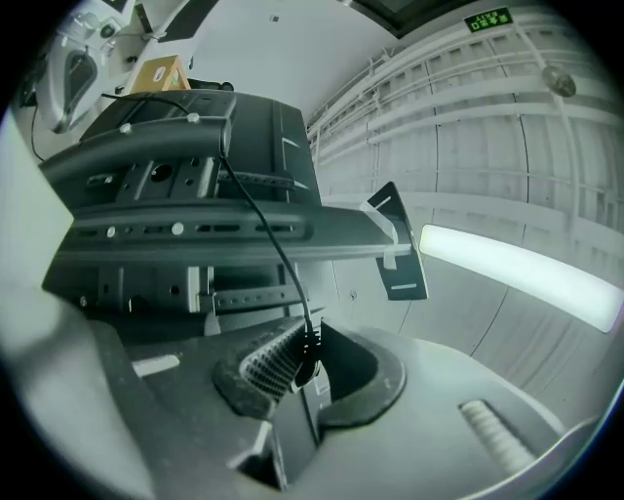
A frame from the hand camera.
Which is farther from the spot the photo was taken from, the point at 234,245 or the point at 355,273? The point at 355,273.
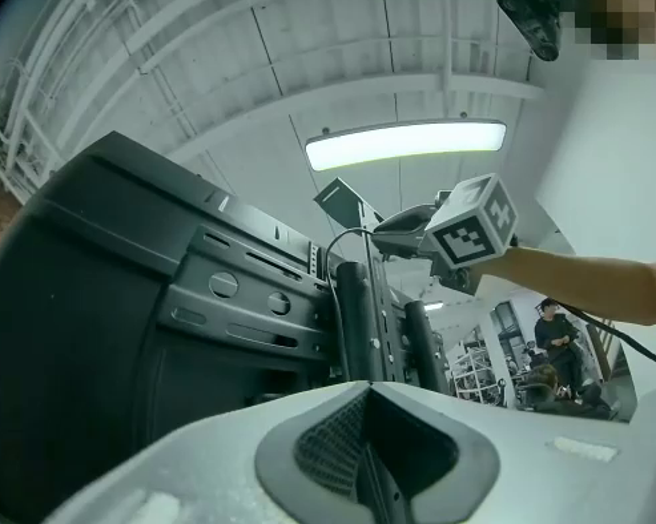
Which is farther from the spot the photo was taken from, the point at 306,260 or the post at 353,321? The point at 306,260.
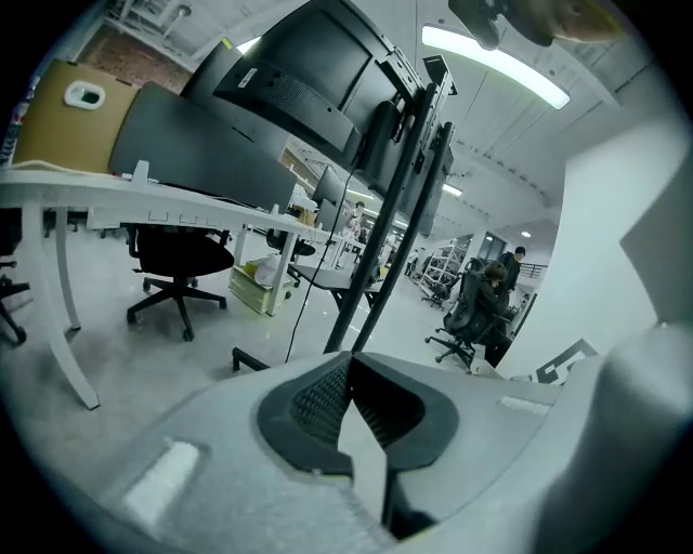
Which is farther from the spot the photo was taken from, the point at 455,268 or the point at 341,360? The point at 455,268.
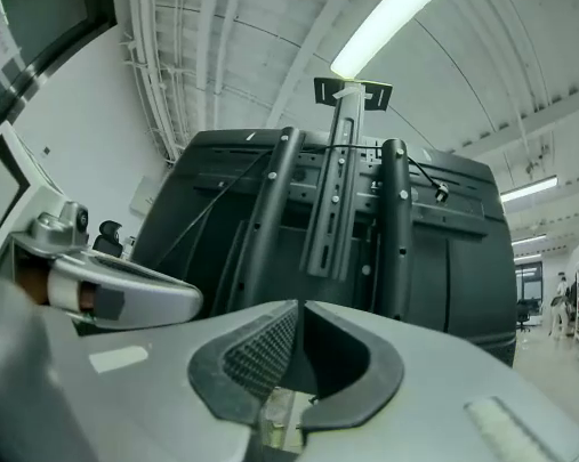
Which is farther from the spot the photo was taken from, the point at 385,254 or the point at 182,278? The point at 182,278.
